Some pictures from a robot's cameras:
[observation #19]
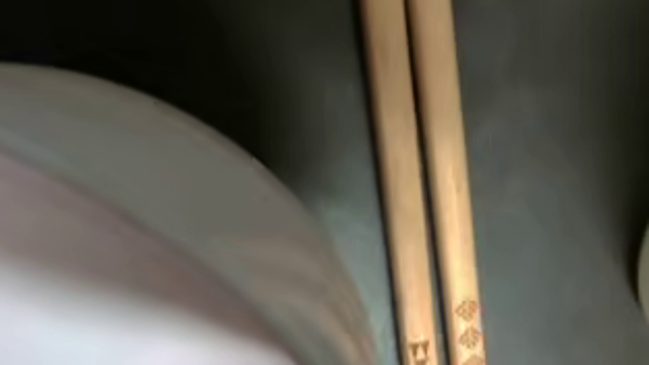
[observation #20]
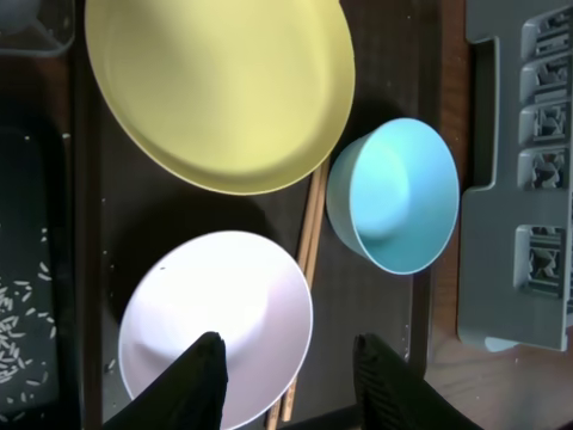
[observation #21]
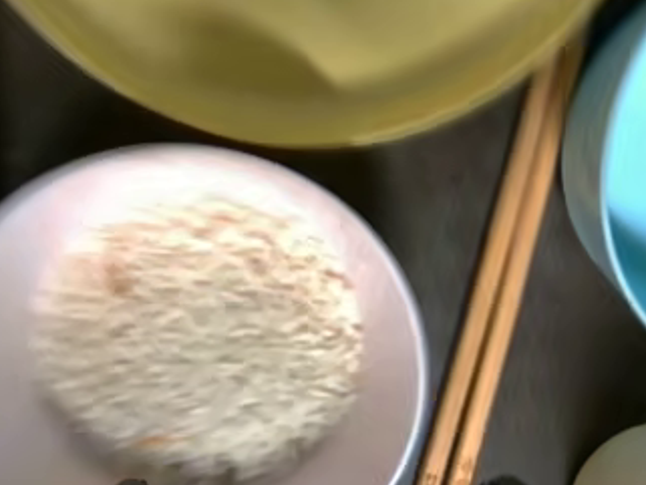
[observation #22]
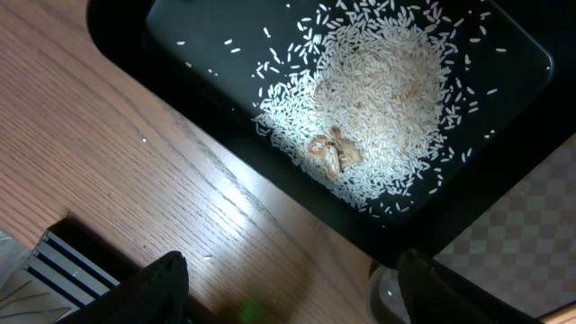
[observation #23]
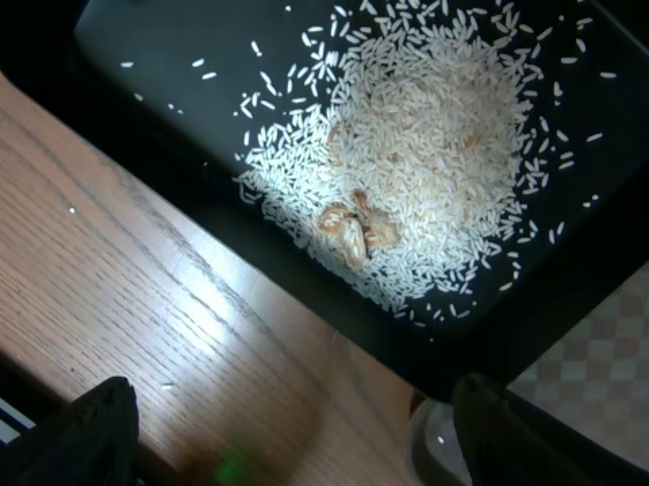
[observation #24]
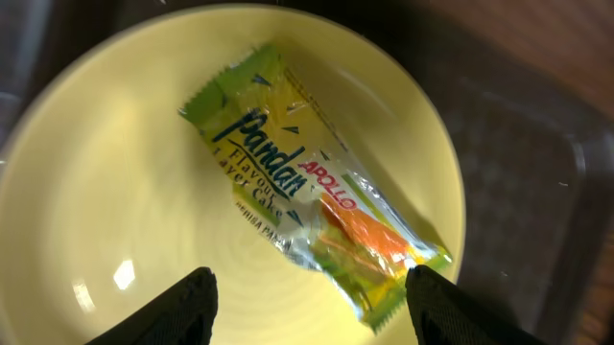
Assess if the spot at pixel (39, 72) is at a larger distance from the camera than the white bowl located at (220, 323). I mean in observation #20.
No
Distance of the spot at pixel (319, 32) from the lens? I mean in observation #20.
Estimated at 28.7 centimeters.
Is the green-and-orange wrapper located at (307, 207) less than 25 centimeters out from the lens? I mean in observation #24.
Yes
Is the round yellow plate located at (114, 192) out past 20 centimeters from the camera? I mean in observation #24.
No
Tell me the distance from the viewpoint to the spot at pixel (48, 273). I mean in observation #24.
11.3 centimeters, roughly.
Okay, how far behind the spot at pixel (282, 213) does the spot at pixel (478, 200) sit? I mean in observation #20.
About 9.5 centimeters further away.
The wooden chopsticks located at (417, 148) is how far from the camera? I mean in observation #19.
Looks like 12.5 centimeters.
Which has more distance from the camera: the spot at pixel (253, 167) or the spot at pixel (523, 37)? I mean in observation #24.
It would be the spot at pixel (523, 37).
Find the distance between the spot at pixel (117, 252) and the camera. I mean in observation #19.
The camera is 11.7 centimeters from the spot at pixel (117, 252).
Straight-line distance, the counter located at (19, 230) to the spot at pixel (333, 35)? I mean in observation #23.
Best guess: 19.7 centimeters.
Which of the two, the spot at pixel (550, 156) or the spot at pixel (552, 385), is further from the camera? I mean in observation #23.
The spot at pixel (552, 385).
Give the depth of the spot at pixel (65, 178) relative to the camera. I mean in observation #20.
About 21.9 centimeters from the camera.
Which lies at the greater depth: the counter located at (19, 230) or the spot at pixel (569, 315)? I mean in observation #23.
The counter located at (19, 230) is farther.
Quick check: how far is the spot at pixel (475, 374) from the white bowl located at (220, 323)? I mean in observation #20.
Estimated: 32.6 centimeters.
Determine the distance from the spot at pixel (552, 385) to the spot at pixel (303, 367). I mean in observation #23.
approx 13.7 centimeters
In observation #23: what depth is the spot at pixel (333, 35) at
Approximately 19.9 centimeters.
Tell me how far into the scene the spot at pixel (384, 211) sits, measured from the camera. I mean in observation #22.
It's 23.4 centimeters away.
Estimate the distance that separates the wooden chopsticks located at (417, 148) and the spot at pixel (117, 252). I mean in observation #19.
Best guess: 5.6 centimeters.
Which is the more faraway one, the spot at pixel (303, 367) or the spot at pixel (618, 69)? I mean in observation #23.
I think the spot at pixel (303, 367).
